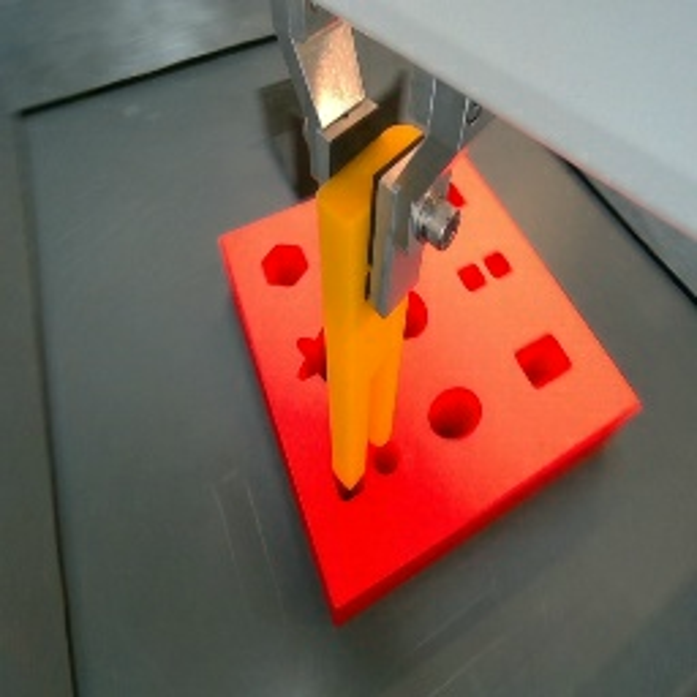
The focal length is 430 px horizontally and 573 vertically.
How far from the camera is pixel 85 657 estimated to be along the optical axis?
0.842ft

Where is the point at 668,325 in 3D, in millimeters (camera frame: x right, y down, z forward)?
(291, -17, 374)

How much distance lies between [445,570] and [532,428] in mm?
90

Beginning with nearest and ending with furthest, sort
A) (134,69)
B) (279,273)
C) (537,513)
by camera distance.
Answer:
(537,513), (279,273), (134,69)

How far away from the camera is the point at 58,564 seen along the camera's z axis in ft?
0.892

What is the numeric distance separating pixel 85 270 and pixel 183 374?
13.4cm

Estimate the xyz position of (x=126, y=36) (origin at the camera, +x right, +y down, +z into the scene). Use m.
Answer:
(-0.279, -0.308, 0.550)

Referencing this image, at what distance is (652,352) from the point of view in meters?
0.361

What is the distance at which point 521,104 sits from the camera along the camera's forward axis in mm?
68

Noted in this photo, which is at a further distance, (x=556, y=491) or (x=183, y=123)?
(x=183, y=123)

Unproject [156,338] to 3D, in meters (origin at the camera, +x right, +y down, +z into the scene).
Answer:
(-0.154, -0.008, 0.356)

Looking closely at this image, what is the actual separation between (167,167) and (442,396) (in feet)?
1.123

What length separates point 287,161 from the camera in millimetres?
449

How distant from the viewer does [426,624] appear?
0.882ft

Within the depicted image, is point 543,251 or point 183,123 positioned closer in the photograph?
point 543,251

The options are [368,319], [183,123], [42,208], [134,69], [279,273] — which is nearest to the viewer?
[368,319]

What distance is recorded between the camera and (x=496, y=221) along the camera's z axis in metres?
0.355

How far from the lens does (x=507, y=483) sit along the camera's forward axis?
25.8 centimetres

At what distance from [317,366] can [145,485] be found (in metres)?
0.138

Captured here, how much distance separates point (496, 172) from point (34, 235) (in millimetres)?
468

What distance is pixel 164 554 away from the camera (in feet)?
0.929

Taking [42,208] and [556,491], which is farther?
[42,208]

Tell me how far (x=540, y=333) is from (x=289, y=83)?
0.324 meters
